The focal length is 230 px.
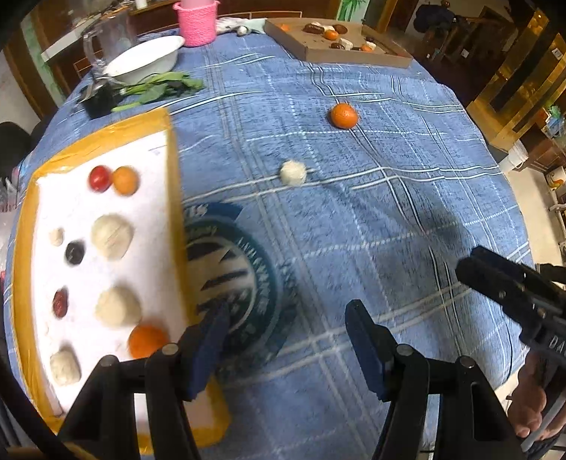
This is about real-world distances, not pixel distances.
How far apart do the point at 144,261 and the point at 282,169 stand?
0.15 m

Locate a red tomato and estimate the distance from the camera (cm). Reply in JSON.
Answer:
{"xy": [100, 178], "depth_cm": 18.5}

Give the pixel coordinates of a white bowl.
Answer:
[144,60]

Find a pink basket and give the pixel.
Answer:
(197, 21)

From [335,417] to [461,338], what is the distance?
0.522 ft

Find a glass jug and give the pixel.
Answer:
(104,42)

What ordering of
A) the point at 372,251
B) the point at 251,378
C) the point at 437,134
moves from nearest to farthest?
1. the point at 251,378
2. the point at 372,251
3. the point at 437,134

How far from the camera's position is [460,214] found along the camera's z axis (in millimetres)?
238

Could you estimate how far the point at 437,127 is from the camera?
0.30 meters

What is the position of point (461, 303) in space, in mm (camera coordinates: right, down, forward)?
(198, 79, 189)

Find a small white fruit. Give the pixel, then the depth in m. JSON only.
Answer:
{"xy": [293, 172], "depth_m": 0.211}

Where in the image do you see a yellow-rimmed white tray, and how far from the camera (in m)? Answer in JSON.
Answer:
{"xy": [174, 195], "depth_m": 0.186}

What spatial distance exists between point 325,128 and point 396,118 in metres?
0.13

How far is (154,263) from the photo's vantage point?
0.590 feet

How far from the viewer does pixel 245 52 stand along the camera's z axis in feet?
1.09

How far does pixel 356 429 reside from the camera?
134mm

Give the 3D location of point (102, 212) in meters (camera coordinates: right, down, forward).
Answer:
(-0.194, -0.022, 0.192)

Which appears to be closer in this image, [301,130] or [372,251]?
[372,251]

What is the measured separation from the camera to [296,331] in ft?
0.56

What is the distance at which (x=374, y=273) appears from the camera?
0.645 feet

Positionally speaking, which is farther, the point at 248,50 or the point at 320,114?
the point at 248,50

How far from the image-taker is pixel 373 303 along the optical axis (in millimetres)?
185

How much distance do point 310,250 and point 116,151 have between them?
260 mm
